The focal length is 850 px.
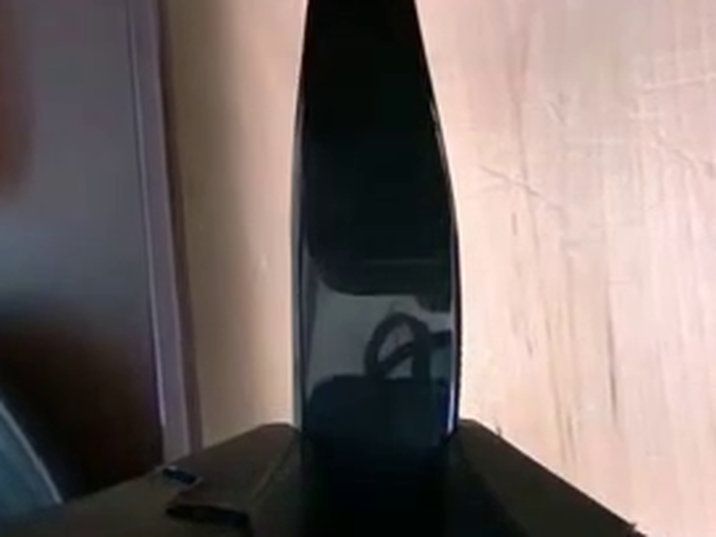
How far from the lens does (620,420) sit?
0.17m

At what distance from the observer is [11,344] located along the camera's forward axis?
0.23 metres

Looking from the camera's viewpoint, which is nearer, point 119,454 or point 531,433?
point 531,433

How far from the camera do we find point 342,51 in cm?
10.0

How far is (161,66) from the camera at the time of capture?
20.1cm

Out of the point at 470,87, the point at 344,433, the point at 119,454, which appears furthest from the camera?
the point at 119,454

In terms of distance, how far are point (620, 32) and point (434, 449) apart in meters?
0.12

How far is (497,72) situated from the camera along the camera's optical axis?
190mm

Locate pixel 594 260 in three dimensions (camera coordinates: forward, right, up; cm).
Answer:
(17.8, 4.7, 0.1)

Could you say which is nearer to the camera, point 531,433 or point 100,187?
point 531,433

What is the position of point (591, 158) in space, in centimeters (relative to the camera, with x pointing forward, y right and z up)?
(18.0, 4.7, 2.2)

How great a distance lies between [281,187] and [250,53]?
0.118 feet

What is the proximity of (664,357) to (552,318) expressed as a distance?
0.02 m

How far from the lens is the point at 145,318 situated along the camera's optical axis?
0.21 m

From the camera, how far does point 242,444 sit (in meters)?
0.09

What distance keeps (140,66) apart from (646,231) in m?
0.12

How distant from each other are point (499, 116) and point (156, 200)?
7.9 centimetres

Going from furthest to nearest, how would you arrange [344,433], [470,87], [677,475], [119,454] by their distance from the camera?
[119,454] > [470,87] > [677,475] > [344,433]

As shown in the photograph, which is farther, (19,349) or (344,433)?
(19,349)

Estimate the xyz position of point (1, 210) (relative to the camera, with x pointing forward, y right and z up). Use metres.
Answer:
(0.240, -0.104, 0.017)

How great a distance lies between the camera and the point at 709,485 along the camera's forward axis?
0.17 meters

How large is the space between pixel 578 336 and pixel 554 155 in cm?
3.8

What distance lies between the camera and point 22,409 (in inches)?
7.43
